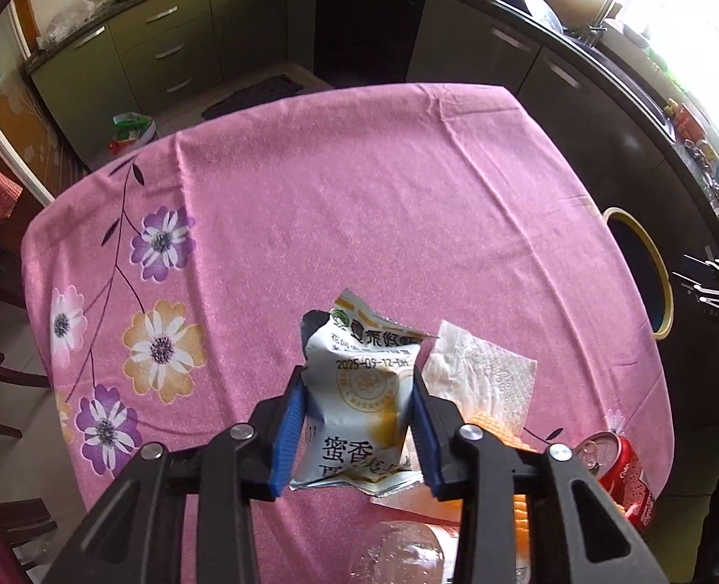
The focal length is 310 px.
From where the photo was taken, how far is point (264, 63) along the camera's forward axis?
1.288 m

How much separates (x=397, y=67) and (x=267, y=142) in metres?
0.981

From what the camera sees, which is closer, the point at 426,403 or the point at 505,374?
the point at 426,403

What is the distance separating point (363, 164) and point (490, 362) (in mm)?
192

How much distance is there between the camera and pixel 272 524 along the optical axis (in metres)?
0.146

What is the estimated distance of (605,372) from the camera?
0.209 m

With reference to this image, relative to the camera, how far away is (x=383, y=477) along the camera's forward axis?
9.4 cm

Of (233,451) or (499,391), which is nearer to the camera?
(233,451)

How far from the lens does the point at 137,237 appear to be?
0.661ft

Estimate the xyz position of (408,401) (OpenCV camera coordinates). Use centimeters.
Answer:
(1.7, 3.8, 10.0)

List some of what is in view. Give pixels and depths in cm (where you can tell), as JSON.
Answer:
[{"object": "napkin", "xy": [483, 372], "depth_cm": 19.5}, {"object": "can", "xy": [627, 476]}, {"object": "table", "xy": [359, 199], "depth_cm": 23.7}, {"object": "snack packet", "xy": [356, 412], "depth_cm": 9.7}, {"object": "bottle", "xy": [408, 570]}]

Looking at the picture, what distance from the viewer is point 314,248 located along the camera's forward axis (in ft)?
0.713

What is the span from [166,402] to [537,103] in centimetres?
94.3

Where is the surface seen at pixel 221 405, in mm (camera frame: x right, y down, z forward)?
(-88, 72, 171)

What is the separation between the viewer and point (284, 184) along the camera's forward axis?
23.4cm

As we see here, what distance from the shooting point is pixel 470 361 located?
19.6cm

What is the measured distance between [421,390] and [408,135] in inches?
10.15

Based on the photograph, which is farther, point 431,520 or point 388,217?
point 388,217
